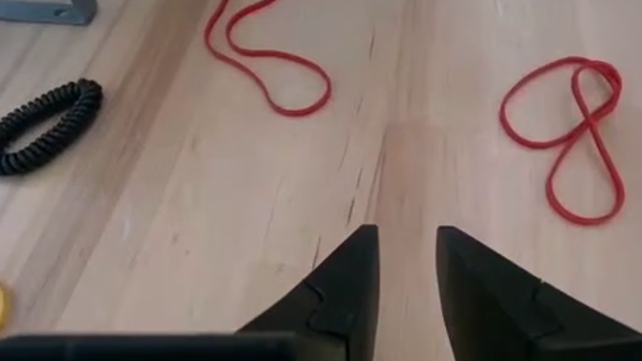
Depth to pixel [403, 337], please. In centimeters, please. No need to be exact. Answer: 16 cm
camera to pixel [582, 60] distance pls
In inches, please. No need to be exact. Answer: 8 in
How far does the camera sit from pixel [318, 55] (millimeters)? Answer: 233 mm
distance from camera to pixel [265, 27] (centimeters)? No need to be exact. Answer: 25 cm
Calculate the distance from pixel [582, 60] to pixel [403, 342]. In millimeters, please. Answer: 158 mm
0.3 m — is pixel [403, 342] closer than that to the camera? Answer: yep
